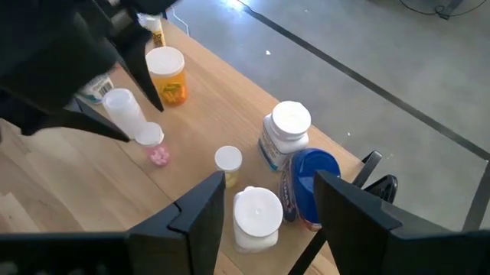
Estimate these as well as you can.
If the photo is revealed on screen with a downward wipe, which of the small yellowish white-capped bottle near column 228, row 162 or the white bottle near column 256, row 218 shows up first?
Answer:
The small yellowish white-capped bottle.
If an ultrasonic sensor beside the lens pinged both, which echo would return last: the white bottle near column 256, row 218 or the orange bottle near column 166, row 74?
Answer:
The orange bottle.
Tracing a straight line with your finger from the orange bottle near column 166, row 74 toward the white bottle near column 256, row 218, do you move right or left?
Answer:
Right.
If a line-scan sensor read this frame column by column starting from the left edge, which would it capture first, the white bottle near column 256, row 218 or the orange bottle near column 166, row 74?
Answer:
The orange bottle.
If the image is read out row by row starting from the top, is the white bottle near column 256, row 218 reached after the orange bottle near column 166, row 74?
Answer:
Yes.
